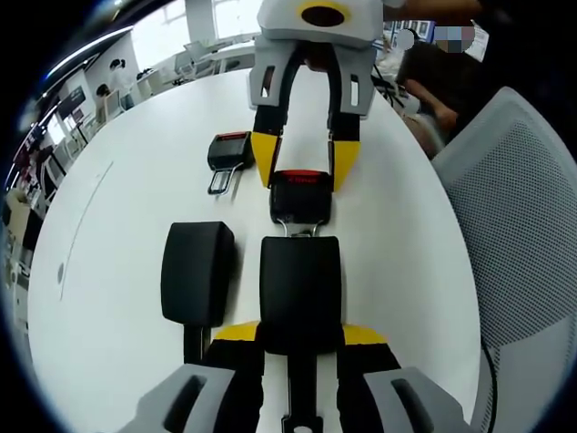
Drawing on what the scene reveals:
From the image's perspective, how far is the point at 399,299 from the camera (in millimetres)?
127

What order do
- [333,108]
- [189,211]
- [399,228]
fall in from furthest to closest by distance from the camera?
[189,211] → [399,228] → [333,108]

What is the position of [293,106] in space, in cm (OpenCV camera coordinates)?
(0.7, -19.0, 29.3)

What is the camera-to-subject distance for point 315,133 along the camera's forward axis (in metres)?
0.24

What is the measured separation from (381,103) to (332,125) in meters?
0.28

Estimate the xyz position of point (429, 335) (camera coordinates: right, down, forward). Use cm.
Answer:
(11.8, 9.8, 10.6)

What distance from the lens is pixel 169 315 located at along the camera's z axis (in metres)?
0.11

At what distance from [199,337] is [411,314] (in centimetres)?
16.7

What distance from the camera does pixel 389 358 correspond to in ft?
0.18

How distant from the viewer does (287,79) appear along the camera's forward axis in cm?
12.9

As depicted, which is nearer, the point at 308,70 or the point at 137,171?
the point at 137,171

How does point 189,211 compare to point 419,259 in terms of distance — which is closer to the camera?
point 419,259

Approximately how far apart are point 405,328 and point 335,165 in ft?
0.49

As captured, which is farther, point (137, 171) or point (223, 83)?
point (223, 83)

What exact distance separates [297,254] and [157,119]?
46.4cm

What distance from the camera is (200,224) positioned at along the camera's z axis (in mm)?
136

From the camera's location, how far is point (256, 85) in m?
0.13

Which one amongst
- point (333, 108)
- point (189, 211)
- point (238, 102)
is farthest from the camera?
point (238, 102)

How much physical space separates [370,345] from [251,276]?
0.10 m

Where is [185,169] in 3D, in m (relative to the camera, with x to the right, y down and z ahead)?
(-0.134, -0.063, 0.220)

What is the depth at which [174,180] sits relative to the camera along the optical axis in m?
0.21

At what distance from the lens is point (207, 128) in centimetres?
26.9

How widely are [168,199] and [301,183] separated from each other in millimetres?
156
